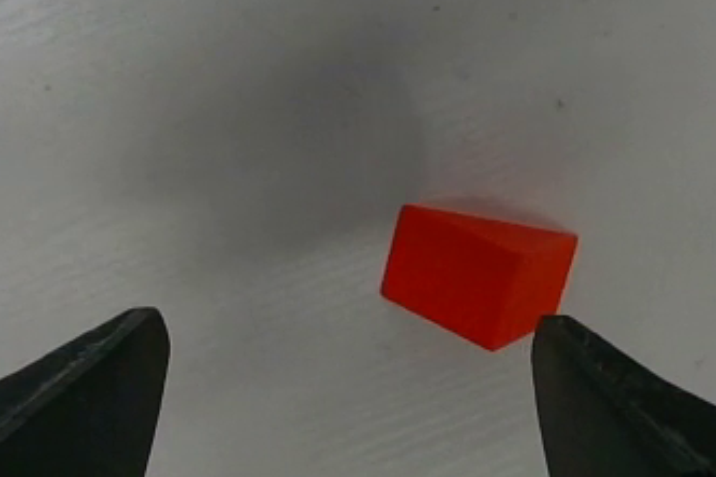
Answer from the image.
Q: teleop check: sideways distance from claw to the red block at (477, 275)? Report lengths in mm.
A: 28 millimeters to the right
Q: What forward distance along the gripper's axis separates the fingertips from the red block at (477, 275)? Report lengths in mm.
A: About 38 millimeters
